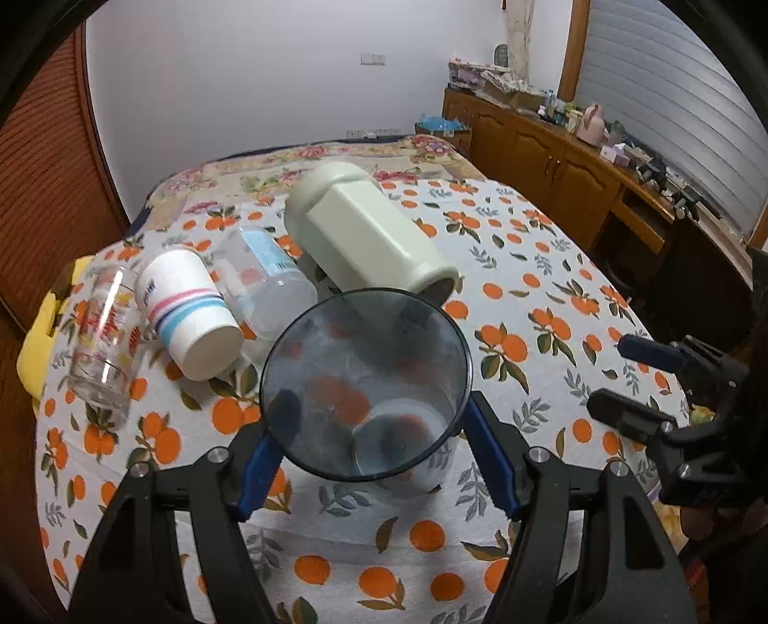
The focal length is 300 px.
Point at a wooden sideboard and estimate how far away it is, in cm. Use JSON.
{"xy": [576, 159], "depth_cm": 103.1}
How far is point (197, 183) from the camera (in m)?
0.90
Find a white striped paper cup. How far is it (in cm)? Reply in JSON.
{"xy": [187, 307], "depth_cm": 15.9}
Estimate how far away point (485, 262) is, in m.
0.29
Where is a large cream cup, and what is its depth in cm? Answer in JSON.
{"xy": [365, 235], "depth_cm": 18.9}
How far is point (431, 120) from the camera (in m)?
1.69
